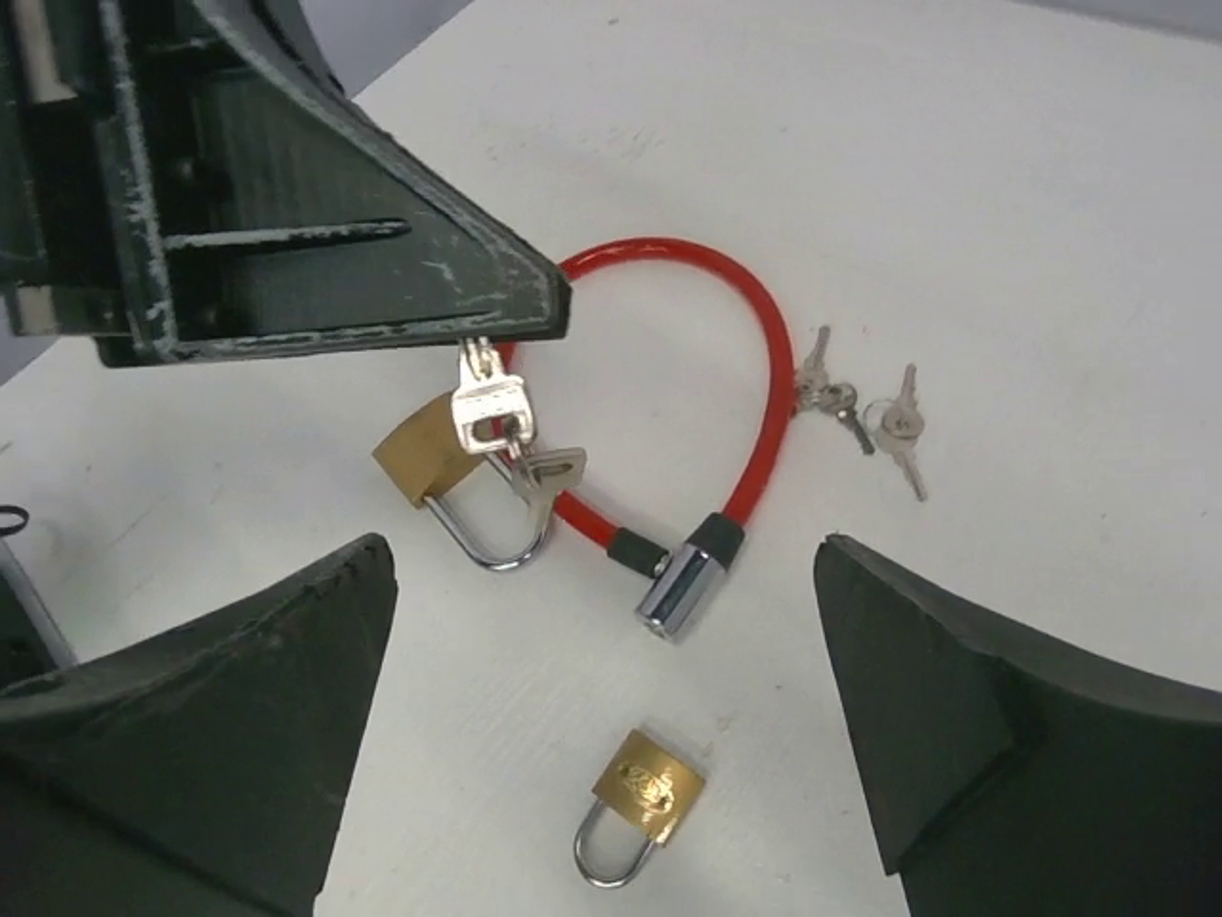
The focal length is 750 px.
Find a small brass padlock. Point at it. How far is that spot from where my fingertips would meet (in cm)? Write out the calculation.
Where the fingertips would meet: at (606, 552), depth ≈ 14.9 cm
Small brass padlock: at (648, 788), depth ≈ 30.0 cm
Ahead = object depth - fingertip depth = 30.0 - 14.9 = 15.1 cm
Right of the fingertips ≈ 1.5 cm
Down from the fingertips ≈ 11.4 cm
Straight-line distance = √(ahead² + right² + down²) = √(15.1² + 1.5² + 11.4²) = 19.0 cm
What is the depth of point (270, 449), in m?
0.451
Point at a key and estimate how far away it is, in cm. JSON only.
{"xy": [491, 409], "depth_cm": 16.5}
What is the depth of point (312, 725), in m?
0.108
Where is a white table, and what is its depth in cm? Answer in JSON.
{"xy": [1070, 213], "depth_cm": 40.6}
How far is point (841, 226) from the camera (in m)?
0.437
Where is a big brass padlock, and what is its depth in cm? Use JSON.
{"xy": [417, 461], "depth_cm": 40.0}
